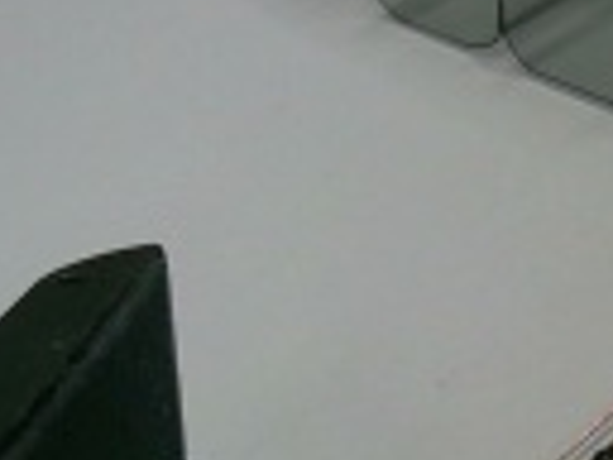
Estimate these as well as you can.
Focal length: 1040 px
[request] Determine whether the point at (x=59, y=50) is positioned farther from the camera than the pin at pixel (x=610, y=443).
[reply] Yes
